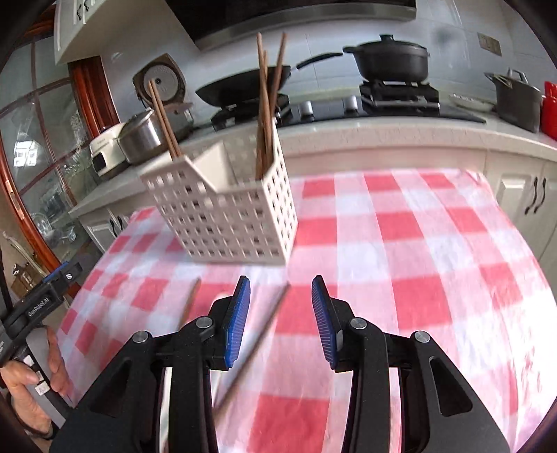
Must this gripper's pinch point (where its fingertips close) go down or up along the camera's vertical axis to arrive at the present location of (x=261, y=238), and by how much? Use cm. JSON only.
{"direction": "up", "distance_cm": 2.8}

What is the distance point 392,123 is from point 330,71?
0.606 m

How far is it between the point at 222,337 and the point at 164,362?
0.026 metres

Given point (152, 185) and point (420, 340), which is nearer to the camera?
point (420, 340)

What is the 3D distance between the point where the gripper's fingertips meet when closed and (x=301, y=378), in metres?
0.085

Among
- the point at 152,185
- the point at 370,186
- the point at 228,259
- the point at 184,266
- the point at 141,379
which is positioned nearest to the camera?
the point at 141,379

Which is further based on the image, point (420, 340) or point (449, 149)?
point (449, 149)

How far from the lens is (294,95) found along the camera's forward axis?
794 mm

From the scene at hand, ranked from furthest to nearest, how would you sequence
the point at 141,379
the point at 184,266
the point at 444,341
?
the point at 184,266 → the point at 444,341 → the point at 141,379

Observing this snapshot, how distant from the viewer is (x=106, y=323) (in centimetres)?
22.5

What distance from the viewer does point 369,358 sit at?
57 millimetres

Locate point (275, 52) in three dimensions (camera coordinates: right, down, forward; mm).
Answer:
(-17, -741, 668)

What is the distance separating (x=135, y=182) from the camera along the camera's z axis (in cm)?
47.1

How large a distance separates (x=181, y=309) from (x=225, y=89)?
538 millimetres

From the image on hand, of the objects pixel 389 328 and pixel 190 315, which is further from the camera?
pixel 190 315

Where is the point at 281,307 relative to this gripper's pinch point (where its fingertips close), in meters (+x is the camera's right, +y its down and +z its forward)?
(0.001, 0.039, 0.073)

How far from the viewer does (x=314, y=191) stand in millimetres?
361

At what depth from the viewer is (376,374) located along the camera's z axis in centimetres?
4.9

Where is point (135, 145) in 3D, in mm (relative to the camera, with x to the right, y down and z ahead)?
(-534, -314, 623)

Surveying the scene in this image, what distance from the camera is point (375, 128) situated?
0.307 metres

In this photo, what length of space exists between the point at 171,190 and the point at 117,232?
0.691 m

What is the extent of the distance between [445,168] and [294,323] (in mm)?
407

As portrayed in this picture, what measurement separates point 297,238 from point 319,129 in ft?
0.660

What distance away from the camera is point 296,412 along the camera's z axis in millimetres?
120

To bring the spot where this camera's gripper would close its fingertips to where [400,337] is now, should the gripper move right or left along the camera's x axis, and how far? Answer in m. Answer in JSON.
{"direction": "right", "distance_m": 0.049}

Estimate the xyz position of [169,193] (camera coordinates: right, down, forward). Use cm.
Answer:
(-11.9, -4.0, 20.7)

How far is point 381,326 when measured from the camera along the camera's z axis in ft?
0.523
